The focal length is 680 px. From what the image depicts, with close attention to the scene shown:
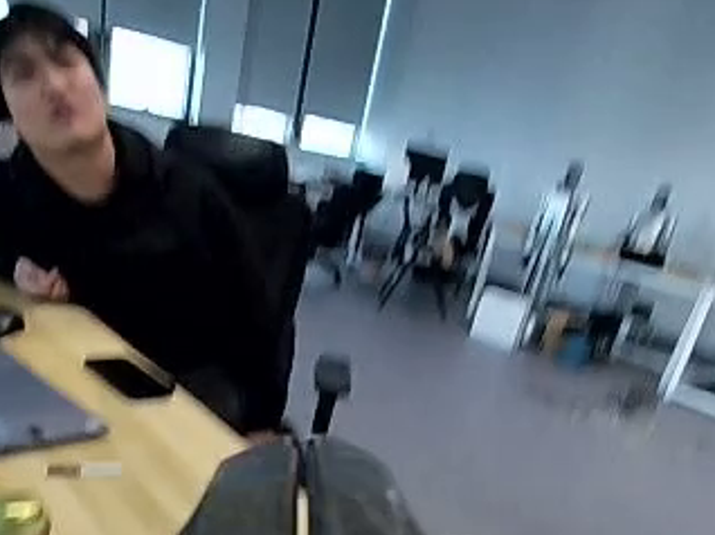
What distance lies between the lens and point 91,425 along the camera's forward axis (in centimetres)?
73.8

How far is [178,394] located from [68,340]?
227 millimetres

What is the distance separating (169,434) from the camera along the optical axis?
2.558 ft

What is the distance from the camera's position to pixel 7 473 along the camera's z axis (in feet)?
2.060

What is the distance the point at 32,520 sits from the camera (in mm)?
479

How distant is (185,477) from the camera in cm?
69.6

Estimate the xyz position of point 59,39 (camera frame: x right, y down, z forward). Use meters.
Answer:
(-0.414, -0.312, 0.976)

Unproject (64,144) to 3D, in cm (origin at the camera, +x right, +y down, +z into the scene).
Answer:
(-42.6, -17.6, 99.5)

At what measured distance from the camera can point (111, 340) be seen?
3.364 feet

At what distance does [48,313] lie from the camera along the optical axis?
107.6cm

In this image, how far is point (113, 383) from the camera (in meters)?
0.884

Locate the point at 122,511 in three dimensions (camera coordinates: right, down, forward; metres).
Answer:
(-0.226, 0.234, 0.610)

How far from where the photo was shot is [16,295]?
1126mm
